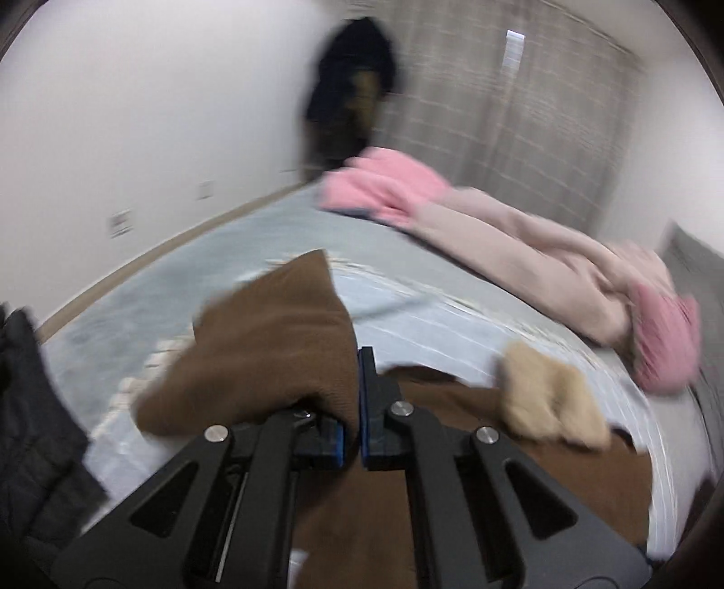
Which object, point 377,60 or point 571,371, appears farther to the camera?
point 377,60

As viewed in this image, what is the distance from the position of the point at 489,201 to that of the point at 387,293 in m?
0.65

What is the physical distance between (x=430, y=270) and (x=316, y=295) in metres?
0.58

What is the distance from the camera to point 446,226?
77.7 cm

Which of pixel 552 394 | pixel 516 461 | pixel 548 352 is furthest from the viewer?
pixel 548 352

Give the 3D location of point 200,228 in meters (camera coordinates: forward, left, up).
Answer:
(1.223, 0.762, 0.293)

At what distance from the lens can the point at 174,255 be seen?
1.467 feet

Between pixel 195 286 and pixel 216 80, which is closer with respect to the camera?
pixel 195 286

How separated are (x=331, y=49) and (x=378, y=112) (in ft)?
2.02

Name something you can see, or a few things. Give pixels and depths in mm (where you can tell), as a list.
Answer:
- fur collar (548, 399): 335 mm
- black garment (32, 417)

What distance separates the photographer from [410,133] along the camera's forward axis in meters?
1.95

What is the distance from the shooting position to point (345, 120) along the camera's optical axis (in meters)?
1.74

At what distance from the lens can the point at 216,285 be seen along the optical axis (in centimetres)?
41.8

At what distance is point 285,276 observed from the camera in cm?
14.0

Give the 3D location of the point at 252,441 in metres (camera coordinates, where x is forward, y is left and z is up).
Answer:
(0.066, 0.028, -0.044)

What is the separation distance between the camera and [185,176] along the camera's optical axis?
1001 mm

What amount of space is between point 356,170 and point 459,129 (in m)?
1.40

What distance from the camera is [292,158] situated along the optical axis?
1.80 meters
